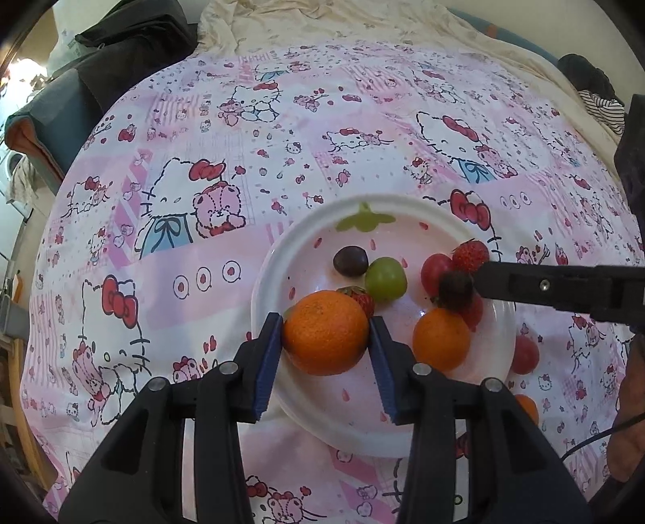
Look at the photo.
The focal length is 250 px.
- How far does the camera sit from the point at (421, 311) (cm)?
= 18.1
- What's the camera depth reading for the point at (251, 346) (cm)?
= 9.0
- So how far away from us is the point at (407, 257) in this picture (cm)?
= 20.1
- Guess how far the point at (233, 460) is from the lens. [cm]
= 4.1
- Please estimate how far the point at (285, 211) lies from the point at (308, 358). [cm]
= 13.1
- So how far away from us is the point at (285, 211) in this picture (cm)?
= 20.1
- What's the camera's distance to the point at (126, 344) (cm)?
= 13.8
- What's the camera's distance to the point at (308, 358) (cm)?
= 10.2
